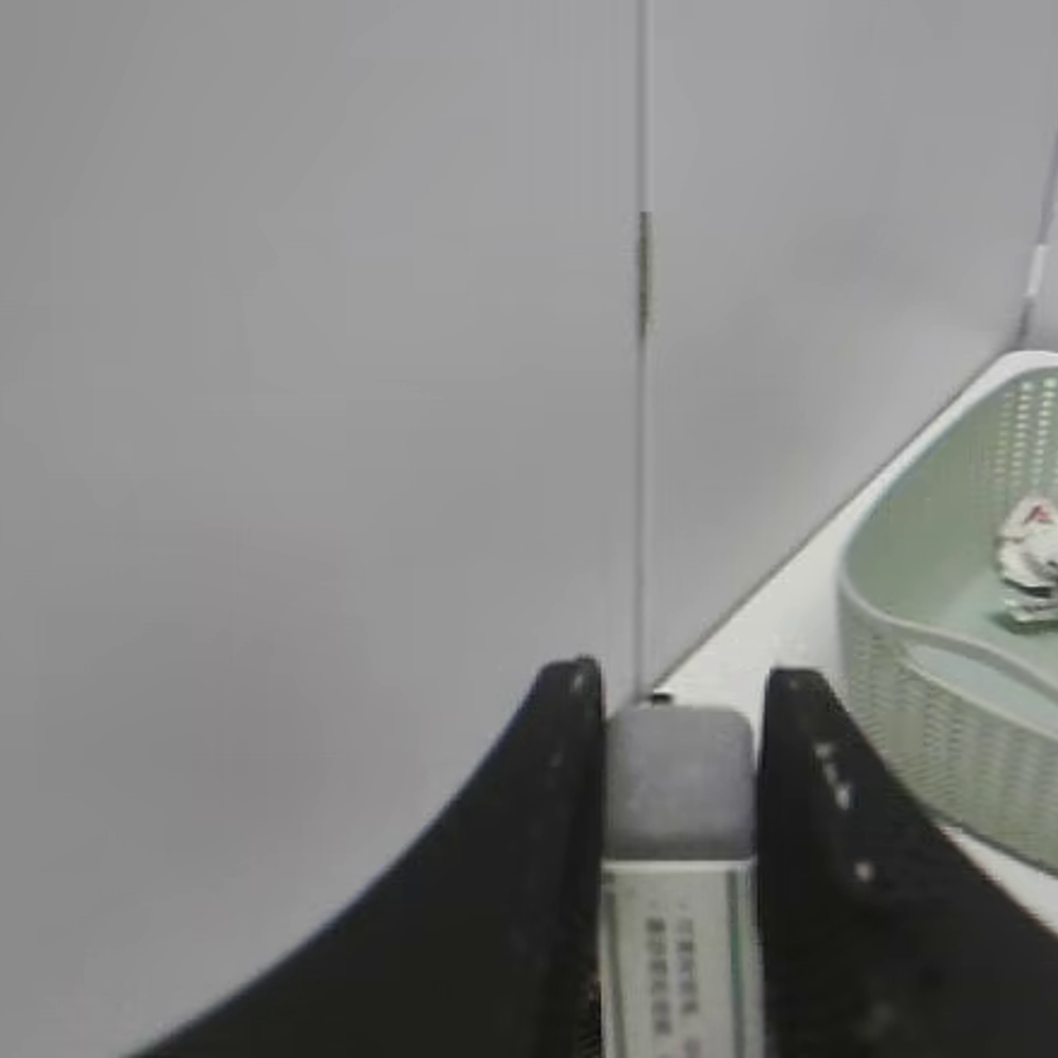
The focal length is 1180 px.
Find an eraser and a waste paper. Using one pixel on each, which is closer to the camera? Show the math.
Eraser: at (679, 878), depth ≈ 9.9 cm
Waste paper: at (1051, 566), depth ≈ 53.1 cm
Compare the depths: 9.9 < 53.1
Closer to the camera: eraser
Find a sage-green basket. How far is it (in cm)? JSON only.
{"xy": [943, 700], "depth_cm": 40.2}
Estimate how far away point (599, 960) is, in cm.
10.2
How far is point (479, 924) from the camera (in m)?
0.07
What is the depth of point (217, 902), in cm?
33.5
